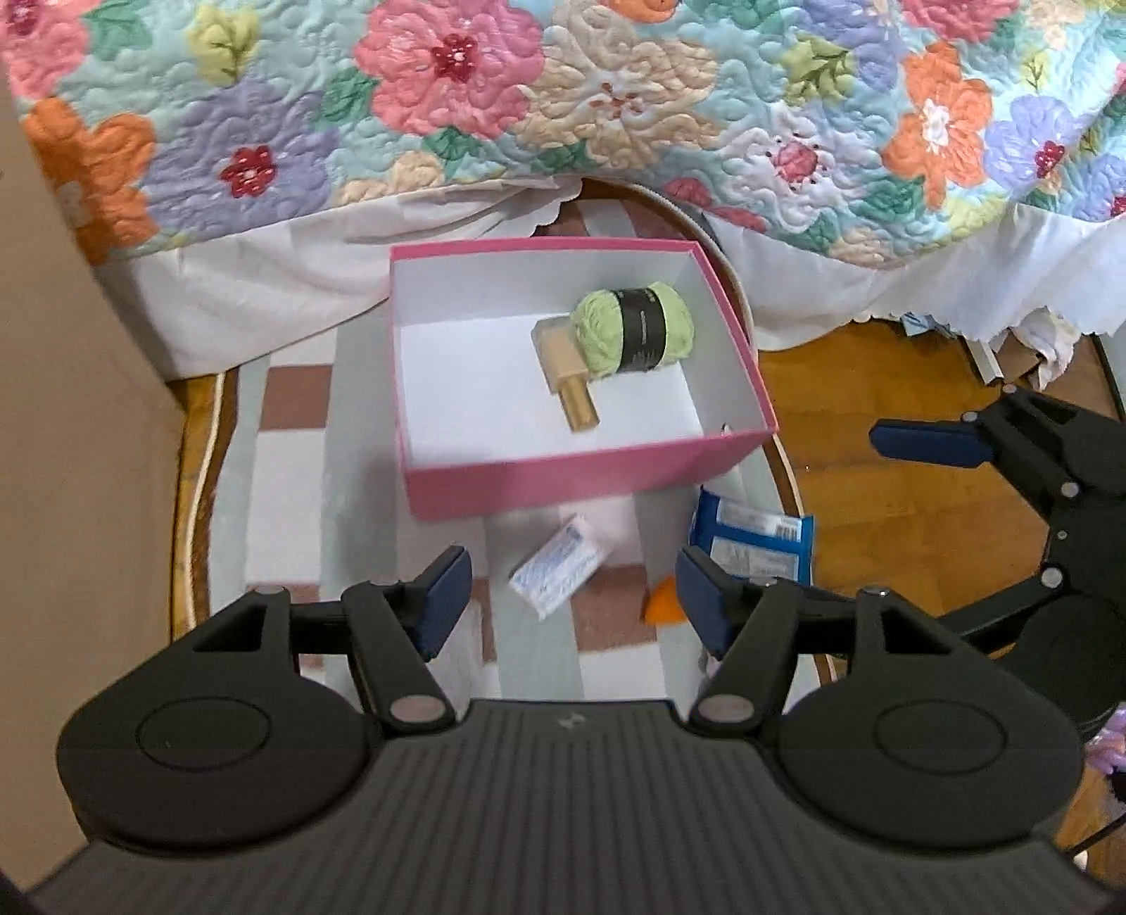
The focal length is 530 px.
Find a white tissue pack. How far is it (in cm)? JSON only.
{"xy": [560, 564], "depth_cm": 38.6}
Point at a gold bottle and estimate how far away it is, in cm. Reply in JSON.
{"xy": [571, 384], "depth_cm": 45.3}
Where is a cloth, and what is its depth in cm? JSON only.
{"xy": [296, 451], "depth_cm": 40.0}
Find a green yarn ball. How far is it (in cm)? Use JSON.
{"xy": [634, 328], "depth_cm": 44.5}
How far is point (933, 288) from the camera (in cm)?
56.3
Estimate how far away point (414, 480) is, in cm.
31.9
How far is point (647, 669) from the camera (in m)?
0.382
